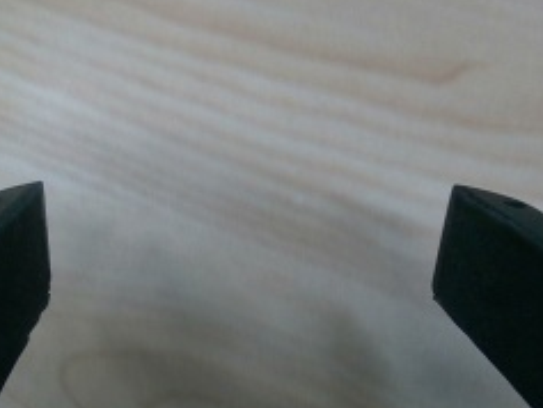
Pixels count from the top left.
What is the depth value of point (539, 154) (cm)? ~15.5 cm
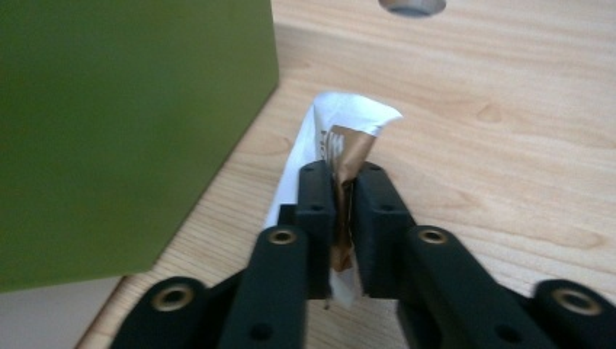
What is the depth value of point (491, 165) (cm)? ~14.6 cm
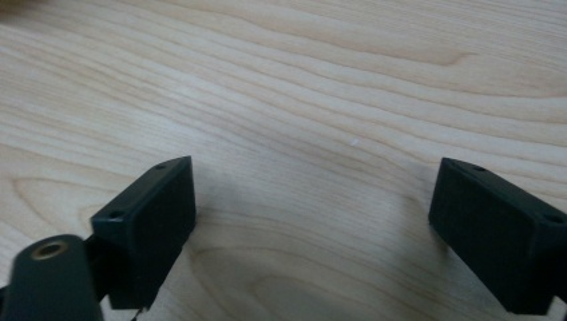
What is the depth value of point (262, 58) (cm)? ~13.5 cm
